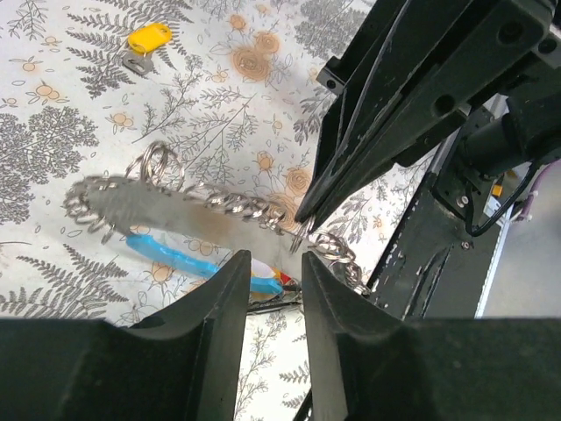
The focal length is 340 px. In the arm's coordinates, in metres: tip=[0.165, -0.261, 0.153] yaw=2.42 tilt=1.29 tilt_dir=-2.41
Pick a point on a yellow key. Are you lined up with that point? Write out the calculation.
Yellow key: at (151, 37)
Spot straight below the gripper: (210, 301)
Offset right in the image ~ -0.079 m
Offset up in the image ~ 0.240 m
Image right, in the arm's axes = (cos(yaw), sin(yaw)) = (cos(2.42), sin(2.42)) = (-0.751, 0.661)
Image up, in the arm's axes = (-sin(yaw), cos(yaw)) = (-0.661, -0.751)
Move = offset right * image right + offset up * image up = -0.079 * (-0.751, 0.661) + 0.240 * (-0.661, -0.751) = (-0.099, -0.232) m
Target = tip + move = (0.165, -0.261) + (-0.099, -0.232) = (0.066, -0.493) m
Distance to move = sqrt((-0.099)**2 + (-0.232)**2) = 0.252 m
Lined up (within 0.02 m)? 0.252 >= 0.02, so no
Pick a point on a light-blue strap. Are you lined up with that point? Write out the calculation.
Light-blue strap: at (141, 243)
Spot straight below the gripper: (210, 301)
Offset right in the image ~ -0.056 m
Offset up in the image ~ 0.037 m
Image right, in the arm's axes = (cos(yaw), sin(yaw)) = (cos(2.42), sin(2.42)) = (-0.751, 0.661)
Image up, in the arm's axes = (-sin(yaw), cos(yaw)) = (-0.661, -0.751)
Move = offset right * image right + offset up * image up = -0.056 * (-0.751, 0.661) + 0.037 * (-0.661, -0.751) = (0.018, -0.065) m
Target = tip + move = (0.165, -0.261) + (0.018, -0.065) = (0.183, -0.326) m
Distance to move = sqrt(0.018**2 + (-0.065)**2) = 0.067 m
Lined up (within 0.02 m)? 0.067 >= 0.02, so no
